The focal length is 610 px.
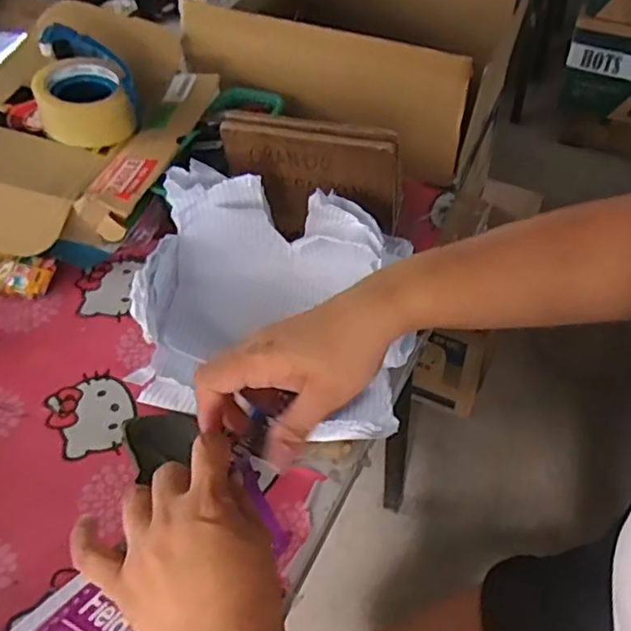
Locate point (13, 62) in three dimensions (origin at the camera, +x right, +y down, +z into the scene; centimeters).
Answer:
(-36.1, -30.7, 78.2)

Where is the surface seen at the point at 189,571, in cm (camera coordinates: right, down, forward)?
(-6.3, 13.2, 32.3)

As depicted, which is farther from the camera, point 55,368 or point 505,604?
point 55,368

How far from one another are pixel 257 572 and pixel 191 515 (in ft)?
0.151

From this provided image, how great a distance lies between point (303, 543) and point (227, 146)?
1.365 ft

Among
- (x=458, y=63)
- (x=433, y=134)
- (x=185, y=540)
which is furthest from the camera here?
(x=433, y=134)

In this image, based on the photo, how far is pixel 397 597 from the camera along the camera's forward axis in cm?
110.6

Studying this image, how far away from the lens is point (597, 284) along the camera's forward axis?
39.3 cm

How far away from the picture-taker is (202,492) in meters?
0.337

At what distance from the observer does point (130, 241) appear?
0.708 meters

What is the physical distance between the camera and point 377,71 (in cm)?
78.5

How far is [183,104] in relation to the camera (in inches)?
29.82

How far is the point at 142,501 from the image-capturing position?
1.189ft

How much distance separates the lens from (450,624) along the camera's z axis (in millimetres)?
425

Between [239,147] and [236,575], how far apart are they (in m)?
0.469

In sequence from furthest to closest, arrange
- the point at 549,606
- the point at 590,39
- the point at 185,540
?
the point at 590,39 → the point at 549,606 → the point at 185,540

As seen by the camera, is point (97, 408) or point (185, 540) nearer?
point (185, 540)

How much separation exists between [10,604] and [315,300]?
375mm

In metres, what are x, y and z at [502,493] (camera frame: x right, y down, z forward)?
(0.389, 0.369, 1.219)

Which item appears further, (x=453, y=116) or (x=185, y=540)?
(x=453, y=116)

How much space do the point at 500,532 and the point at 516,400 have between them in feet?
0.896

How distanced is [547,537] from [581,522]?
82mm

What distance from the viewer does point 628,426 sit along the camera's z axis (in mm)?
1225
